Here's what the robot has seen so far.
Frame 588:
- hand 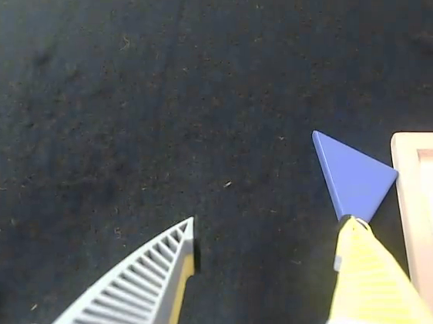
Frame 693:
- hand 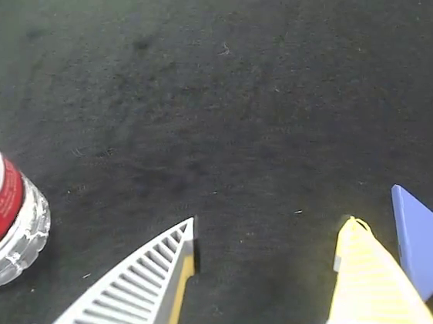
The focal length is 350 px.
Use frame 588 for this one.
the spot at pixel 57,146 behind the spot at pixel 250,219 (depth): 4 cm
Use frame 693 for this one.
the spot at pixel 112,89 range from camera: 25 cm
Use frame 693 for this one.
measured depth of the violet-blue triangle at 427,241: 17 cm
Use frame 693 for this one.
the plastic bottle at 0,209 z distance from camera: 15 cm
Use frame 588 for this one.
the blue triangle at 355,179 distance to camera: 17 cm
